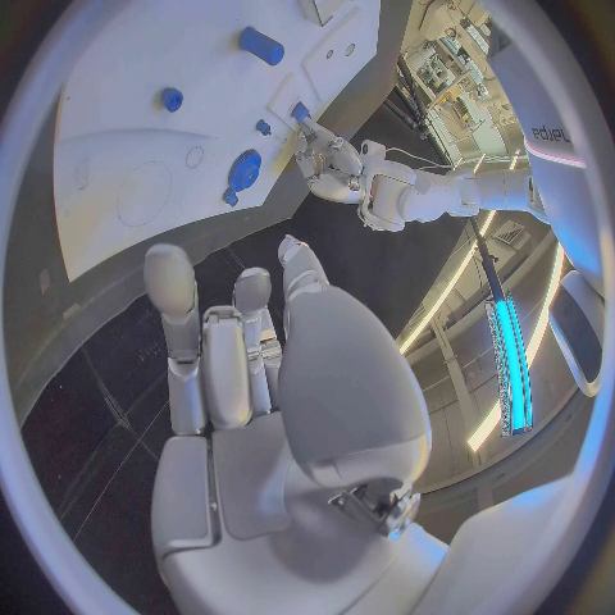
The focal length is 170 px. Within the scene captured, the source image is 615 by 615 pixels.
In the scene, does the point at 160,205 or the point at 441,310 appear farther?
the point at 441,310

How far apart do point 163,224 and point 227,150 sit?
0.363 feet

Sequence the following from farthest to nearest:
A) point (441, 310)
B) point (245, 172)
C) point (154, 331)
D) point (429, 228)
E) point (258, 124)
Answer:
point (441, 310) → point (429, 228) → point (154, 331) → point (245, 172) → point (258, 124)

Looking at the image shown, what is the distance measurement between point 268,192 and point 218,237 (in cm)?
15.1

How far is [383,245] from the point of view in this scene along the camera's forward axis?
3.317ft

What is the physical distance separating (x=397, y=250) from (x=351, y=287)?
1.309ft

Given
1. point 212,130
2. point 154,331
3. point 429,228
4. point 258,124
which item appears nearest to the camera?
point 212,130

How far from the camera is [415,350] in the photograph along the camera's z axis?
268.1 cm

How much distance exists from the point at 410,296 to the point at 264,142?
127.9 cm

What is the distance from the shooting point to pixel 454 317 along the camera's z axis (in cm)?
252.4

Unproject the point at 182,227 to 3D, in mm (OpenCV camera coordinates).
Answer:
(-176, -95, 208)

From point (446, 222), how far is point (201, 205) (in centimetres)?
162.4

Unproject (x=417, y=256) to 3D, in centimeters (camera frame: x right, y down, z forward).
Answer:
(84.1, -29.6, 107.4)

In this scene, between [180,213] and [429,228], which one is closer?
[180,213]

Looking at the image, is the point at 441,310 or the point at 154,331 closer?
the point at 154,331

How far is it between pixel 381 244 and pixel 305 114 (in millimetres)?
953

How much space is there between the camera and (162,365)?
52.5cm

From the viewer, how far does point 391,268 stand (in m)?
1.061

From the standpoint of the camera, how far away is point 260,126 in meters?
0.179

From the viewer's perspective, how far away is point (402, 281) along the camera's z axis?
110.2cm

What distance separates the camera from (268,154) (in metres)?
0.256

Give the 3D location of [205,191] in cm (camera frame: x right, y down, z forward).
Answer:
(-13.3, -12.9, 19.6)

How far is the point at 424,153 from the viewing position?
1.731 feet
